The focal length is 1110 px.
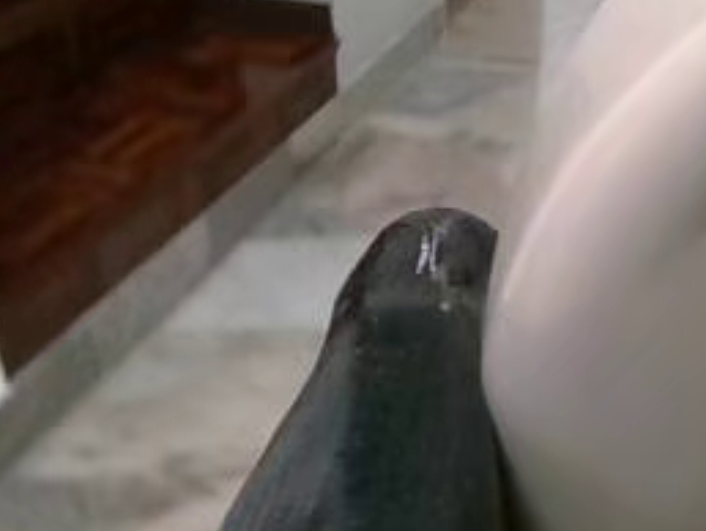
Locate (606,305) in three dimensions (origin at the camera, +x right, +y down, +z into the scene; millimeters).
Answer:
(13, 2, 56)

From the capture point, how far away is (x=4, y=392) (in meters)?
1.216

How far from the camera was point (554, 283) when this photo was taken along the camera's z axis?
0.190 ft

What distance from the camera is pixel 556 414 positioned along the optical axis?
60mm

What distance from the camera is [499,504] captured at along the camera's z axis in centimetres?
6.3

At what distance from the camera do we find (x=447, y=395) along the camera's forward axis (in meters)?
0.065

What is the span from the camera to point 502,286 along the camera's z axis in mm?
63

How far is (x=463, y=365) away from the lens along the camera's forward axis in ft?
0.221

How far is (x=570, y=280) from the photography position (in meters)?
0.057

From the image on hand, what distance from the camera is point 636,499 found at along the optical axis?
0.062 meters
